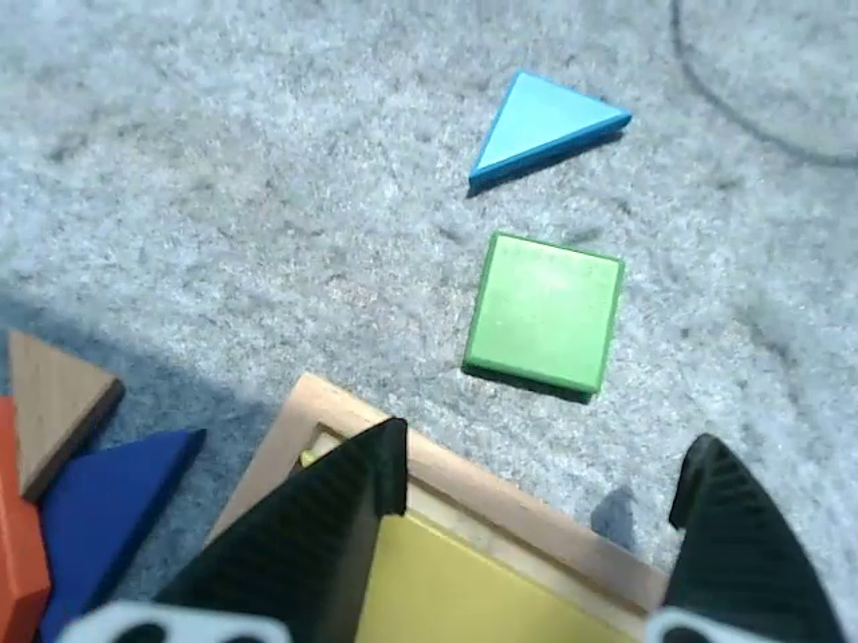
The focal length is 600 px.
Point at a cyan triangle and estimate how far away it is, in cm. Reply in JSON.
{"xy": [542, 123], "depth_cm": 16.1}
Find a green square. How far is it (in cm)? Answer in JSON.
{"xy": [542, 312], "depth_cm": 15.3}
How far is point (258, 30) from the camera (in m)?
0.18
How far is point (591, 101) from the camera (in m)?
0.16
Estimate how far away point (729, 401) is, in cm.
15.6
